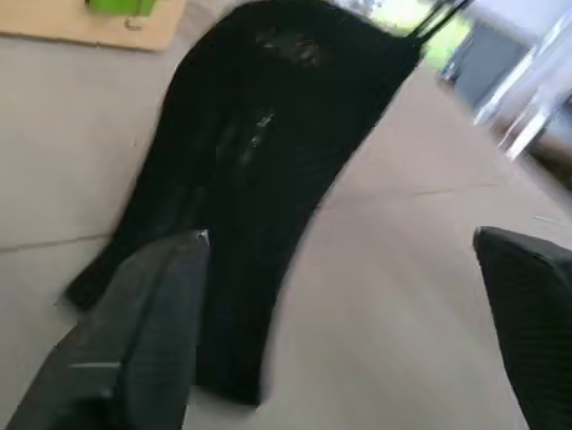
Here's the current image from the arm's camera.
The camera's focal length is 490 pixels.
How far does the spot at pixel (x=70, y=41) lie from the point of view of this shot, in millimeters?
321 millimeters

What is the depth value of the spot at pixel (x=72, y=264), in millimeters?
205 millimeters

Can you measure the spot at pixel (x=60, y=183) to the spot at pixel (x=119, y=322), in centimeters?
19.1 centimeters

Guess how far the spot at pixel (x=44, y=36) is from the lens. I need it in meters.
0.301 meters

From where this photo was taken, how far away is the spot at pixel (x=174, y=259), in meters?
0.081 meters

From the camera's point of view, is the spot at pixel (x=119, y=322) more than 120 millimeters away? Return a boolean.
false

